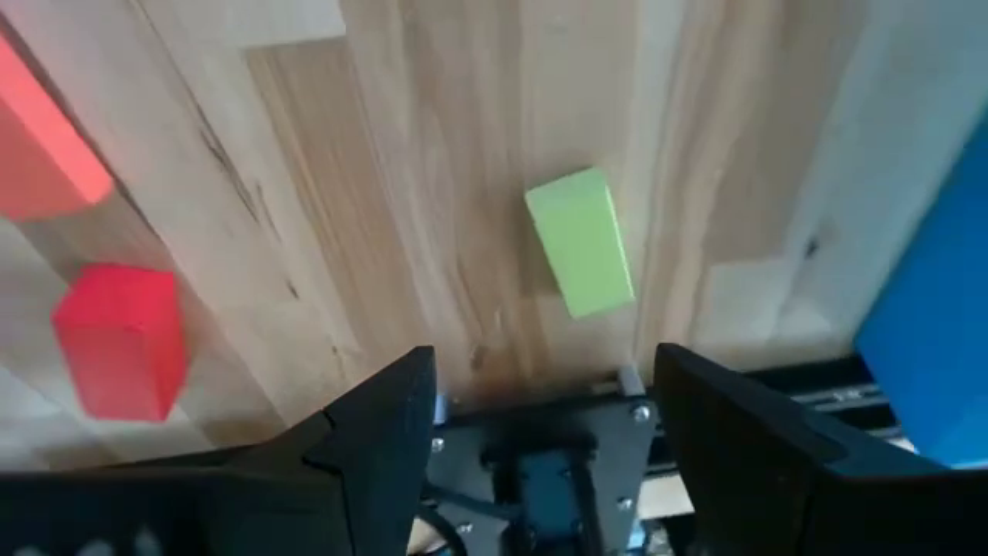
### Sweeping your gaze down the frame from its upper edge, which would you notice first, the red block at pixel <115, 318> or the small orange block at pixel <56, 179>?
The small orange block

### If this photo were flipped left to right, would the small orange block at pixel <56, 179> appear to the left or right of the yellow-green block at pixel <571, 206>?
Right

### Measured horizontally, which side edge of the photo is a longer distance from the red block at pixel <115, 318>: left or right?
Right

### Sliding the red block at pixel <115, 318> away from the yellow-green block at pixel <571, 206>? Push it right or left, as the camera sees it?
Left

